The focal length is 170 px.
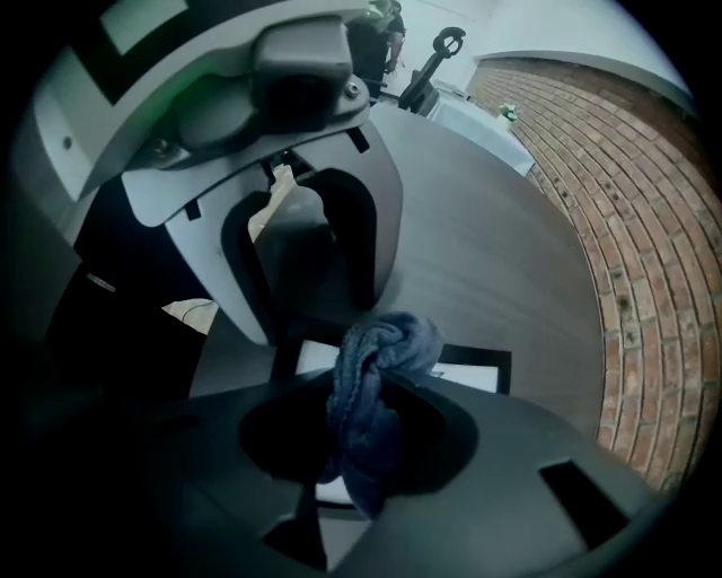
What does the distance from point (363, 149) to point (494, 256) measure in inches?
7.92

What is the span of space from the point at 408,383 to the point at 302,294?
0.100m

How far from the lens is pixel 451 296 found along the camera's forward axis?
0.152 metres

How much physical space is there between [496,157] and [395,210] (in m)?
0.534

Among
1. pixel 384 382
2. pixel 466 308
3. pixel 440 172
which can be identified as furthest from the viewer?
pixel 440 172

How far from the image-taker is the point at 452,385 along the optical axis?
53 millimetres

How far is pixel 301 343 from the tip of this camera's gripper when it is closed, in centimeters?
3.5

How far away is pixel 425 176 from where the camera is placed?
0.215 meters

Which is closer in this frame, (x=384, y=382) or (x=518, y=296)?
(x=384, y=382)

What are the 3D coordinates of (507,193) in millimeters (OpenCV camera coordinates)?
(303, -186, 259)

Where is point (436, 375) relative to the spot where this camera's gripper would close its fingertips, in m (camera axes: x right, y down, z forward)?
(0.067, 0.018, 0.011)

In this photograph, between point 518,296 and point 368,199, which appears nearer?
point 368,199

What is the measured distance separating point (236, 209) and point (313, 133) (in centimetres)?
5.5

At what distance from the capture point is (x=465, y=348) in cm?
12.6

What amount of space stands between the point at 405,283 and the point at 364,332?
0.256 feet

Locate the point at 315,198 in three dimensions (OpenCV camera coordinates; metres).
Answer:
(-0.047, -0.092, 0.166)

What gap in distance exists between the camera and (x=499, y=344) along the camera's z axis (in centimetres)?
14.2

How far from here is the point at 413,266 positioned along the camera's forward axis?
6.14 inches

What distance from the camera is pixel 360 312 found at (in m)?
0.133

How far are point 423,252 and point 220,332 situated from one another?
7.67 inches

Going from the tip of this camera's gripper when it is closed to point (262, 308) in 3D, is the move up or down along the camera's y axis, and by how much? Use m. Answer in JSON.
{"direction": "up", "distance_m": 0.037}

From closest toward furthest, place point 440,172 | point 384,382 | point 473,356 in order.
point 384,382, point 473,356, point 440,172

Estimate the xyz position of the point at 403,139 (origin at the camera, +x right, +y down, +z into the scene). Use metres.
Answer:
(0.081, -0.266, 0.252)

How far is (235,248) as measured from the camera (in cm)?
8.1

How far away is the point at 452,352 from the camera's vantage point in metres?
0.123

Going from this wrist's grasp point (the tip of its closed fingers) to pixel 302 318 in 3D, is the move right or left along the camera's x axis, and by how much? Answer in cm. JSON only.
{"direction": "left", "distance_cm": 3.3}
